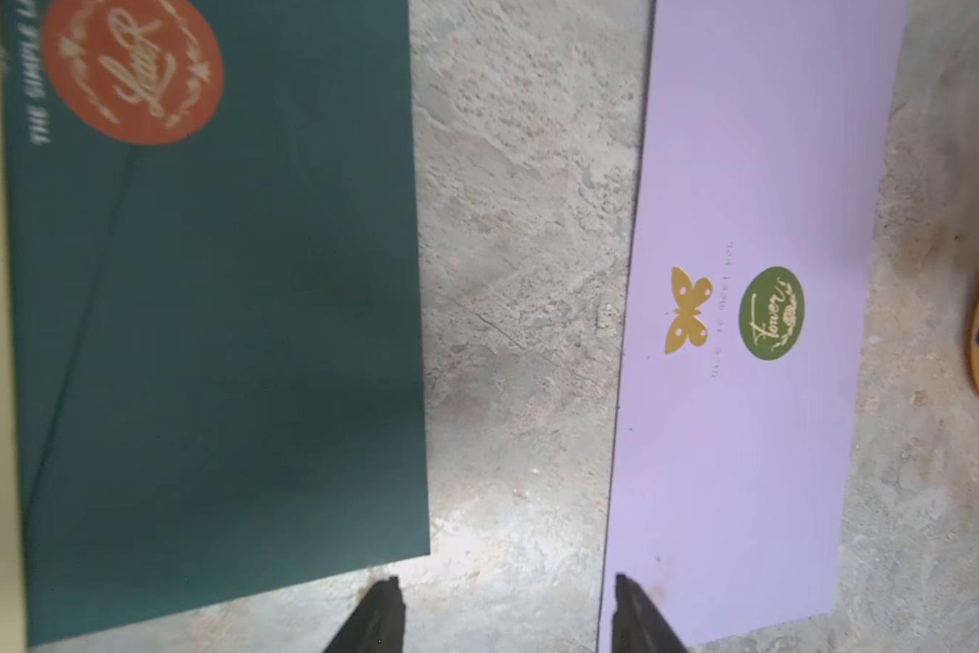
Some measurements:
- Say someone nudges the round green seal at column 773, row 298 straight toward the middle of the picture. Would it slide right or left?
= left
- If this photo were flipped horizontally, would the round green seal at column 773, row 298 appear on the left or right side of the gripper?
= left
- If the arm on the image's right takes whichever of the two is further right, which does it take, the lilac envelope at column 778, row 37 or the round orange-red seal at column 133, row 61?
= the lilac envelope
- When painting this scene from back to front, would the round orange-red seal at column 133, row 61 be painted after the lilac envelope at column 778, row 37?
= yes
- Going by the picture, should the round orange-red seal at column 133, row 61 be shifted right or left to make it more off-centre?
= left
